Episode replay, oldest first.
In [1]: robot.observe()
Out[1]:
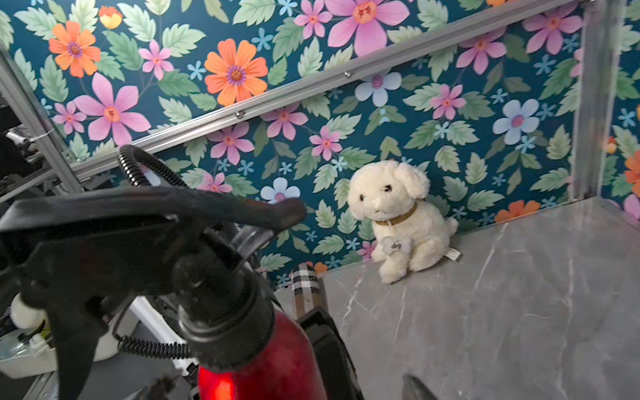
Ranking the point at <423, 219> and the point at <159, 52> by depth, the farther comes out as the point at <423, 219>.
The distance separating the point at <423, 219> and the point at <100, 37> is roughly 67.3 centimeters.
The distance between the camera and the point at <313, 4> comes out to 58.7 centimeters.
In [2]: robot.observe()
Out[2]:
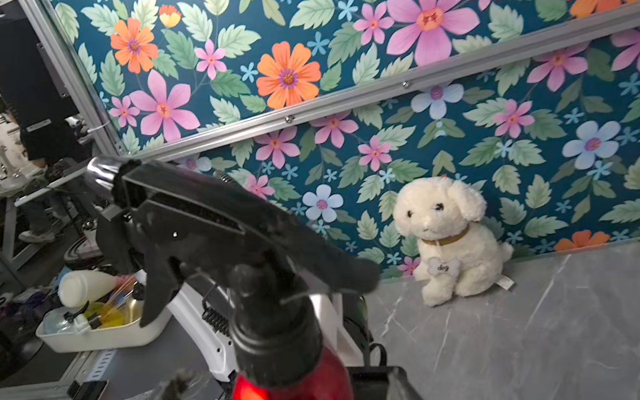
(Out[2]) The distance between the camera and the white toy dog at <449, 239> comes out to 66.0 centimeters.
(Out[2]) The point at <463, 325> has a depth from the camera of 65.2 centimeters.
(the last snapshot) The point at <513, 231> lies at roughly 76.6 centimeters from the camera.
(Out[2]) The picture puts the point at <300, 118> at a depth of 63.0 centimeters.
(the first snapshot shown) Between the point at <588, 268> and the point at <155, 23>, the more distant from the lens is the point at <588, 268>.
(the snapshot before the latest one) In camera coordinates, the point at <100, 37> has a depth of 55.6 centimeters.
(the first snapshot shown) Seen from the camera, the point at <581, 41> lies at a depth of 67.9 centimeters.
